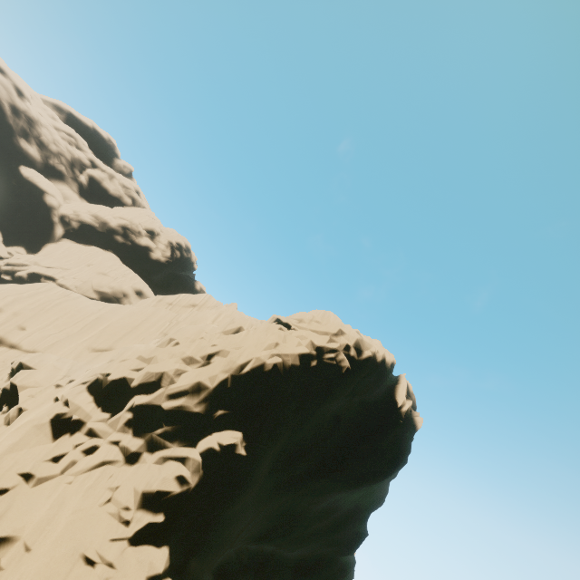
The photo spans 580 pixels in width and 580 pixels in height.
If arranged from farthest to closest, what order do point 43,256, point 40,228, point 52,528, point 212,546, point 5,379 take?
point 40,228 > point 43,256 > point 5,379 > point 212,546 > point 52,528

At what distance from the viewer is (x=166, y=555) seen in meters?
12.0

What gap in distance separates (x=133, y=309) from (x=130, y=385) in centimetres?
1927

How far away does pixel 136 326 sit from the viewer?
2933cm

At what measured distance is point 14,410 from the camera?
1588cm

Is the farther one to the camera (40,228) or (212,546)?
(40,228)

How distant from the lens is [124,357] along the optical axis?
1800cm

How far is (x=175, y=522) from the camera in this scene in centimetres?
1294

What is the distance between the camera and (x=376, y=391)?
22.4 metres

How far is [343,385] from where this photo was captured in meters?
19.0

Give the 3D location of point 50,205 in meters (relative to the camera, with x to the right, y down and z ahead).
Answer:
(-62.20, -21.99, 75.25)

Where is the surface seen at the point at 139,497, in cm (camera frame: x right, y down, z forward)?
(-670, 919, 1288)

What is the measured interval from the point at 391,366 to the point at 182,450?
16.5 metres

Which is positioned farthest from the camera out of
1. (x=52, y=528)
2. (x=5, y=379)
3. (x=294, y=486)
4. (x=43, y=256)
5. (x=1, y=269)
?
(x=43, y=256)

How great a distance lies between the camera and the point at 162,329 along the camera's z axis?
1119 inches

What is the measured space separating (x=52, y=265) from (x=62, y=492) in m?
69.7

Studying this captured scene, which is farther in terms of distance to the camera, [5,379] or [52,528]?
[5,379]

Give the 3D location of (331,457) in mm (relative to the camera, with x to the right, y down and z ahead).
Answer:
(2506, 10162, 17625)

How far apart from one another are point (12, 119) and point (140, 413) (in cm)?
9995

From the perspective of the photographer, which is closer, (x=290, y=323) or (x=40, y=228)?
(x=290, y=323)

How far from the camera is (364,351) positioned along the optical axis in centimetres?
2020

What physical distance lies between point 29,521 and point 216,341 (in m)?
10.4

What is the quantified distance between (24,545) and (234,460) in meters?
8.09
